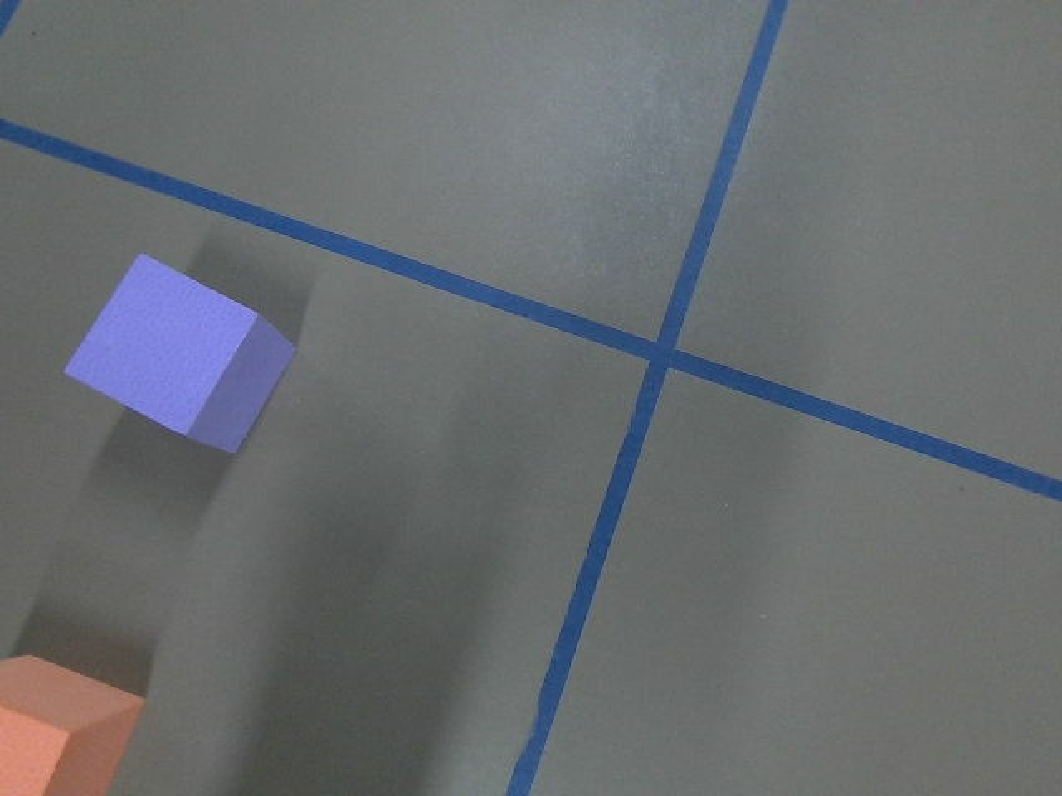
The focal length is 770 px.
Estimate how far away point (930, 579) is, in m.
0.377
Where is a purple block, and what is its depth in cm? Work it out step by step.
Pixel: (178, 352)
Edge pixels: (103, 312), (265, 399)
Apparent size = √((265 − 103)² + (399 − 312)²) = 184 px
Physical size ≈ 8.0 cm
Depth = focal length × physical size / apparent size = 770 × 8.0 / 184 = 33.5 cm
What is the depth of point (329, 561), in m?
0.370
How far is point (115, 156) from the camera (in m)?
0.406
